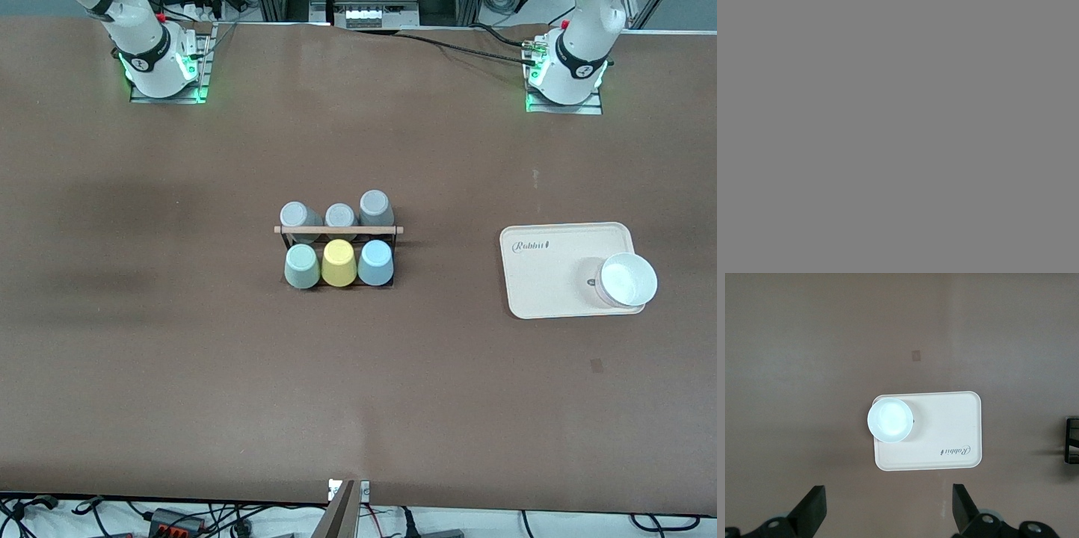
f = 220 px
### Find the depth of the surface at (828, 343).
60.0 cm

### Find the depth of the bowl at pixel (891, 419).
59.4 cm

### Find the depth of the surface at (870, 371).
60.4 cm

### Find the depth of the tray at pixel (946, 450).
61.5 cm

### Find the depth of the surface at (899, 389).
60.6 cm

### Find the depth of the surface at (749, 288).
59.3 cm

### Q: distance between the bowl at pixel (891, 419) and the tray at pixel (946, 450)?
18.2 cm

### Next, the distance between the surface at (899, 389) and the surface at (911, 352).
11.0 cm

